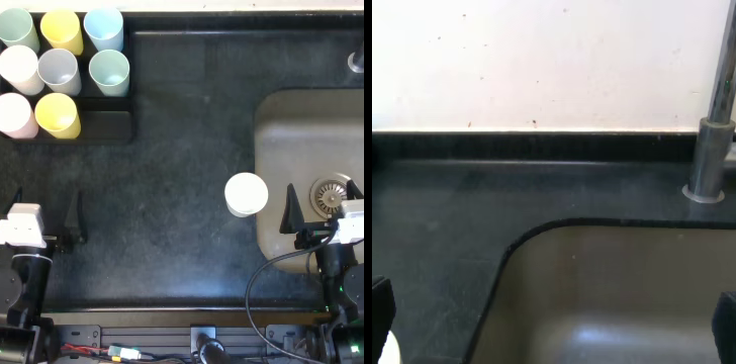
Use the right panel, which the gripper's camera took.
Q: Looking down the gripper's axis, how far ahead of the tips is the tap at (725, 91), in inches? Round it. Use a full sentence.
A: The approach depth from the fingertips to the tap at (725, 91) is about 11 inches.
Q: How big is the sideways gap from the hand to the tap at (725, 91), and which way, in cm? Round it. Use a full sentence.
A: The lateral move that lines the hand up with the tap at (725, 91) is 17 centimeters to the right.
